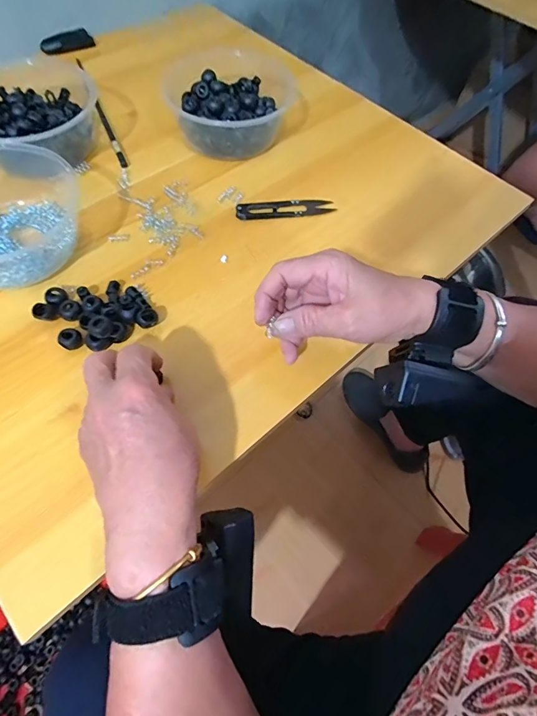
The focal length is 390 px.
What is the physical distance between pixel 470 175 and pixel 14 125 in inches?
19.22

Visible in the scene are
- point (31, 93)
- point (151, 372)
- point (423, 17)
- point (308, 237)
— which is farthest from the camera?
point (423, 17)

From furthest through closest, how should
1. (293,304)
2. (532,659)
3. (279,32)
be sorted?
(279,32) → (293,304) → (532,659)

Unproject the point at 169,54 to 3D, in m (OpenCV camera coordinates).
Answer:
(-0.126, -0.386, 0.495)

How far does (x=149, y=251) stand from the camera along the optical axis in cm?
36.5

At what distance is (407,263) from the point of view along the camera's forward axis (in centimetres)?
38.4

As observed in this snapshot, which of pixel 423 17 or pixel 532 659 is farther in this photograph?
pixel 423 17

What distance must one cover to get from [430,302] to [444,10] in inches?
39.57

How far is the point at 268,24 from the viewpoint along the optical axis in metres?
0.688

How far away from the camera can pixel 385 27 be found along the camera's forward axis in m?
0.862

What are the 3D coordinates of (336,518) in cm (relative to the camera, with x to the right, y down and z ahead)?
(12.3, 29.4, 71.2)

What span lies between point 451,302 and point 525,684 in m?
0.194

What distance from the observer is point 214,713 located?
0.189 meters

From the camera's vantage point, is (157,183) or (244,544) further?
(157,183)

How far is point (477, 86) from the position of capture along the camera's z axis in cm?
103.2

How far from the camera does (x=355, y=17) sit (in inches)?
31.60

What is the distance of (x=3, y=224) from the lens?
357 mm

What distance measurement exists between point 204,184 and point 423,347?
0.928 feet

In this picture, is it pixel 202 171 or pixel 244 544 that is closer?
pixel 244 544

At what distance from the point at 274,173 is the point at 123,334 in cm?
24.5

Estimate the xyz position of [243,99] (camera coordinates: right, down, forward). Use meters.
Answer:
(-0.027, -0.284, 0.428)

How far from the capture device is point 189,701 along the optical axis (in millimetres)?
183

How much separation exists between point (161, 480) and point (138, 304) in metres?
0.170
